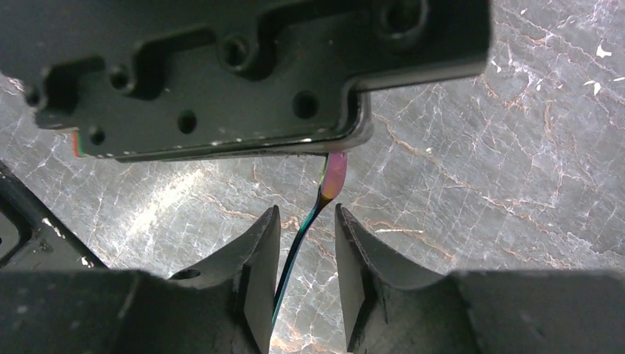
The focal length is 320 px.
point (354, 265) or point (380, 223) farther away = Point (380, 223)
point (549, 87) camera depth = 8.7 inches
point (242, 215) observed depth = 8.4 inches
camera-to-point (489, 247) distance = 8.8 inches
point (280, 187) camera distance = 8.4 inches
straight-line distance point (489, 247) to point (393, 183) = 3.3 inches
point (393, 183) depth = 8.6 inches
